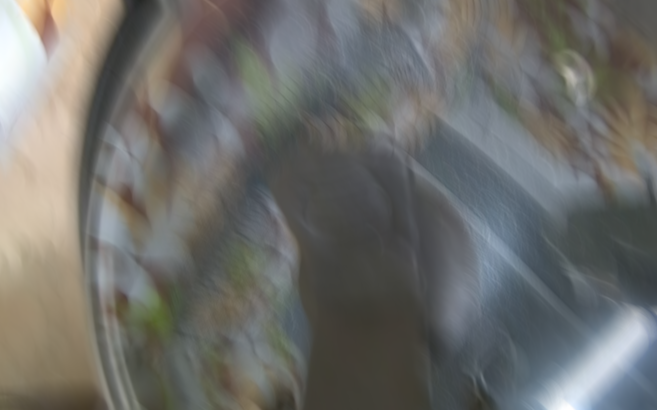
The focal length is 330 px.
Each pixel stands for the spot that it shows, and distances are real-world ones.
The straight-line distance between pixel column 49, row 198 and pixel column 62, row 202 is 1.3 cm.
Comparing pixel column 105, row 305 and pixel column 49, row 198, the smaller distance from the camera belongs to pixel column 105, row 305.
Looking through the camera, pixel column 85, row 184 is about 16.9 cm away.
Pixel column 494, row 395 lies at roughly 17.5 cm from the camera.
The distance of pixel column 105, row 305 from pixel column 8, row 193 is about 23.8 cm.
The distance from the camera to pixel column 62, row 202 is 31.5 cm.
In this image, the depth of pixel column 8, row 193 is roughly 33.4 cm.
